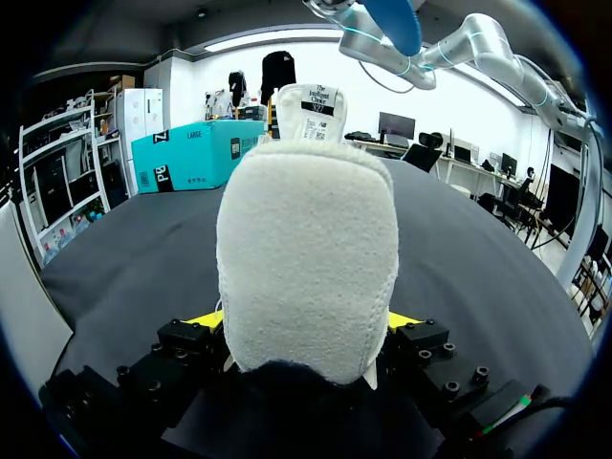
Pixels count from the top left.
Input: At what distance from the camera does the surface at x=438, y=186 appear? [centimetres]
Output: 50.6 centimetres or so.
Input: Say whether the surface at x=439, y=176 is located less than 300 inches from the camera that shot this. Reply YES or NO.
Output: YES
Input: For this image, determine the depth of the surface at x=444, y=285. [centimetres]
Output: Looks like 16.2 centimetres.
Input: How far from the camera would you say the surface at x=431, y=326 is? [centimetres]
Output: 6.8 centimetres.
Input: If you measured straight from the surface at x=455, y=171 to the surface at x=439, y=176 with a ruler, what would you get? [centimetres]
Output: Best guess: 60.7 centimetres.
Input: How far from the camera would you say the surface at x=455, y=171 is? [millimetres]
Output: I'd say 2838 millimetres.
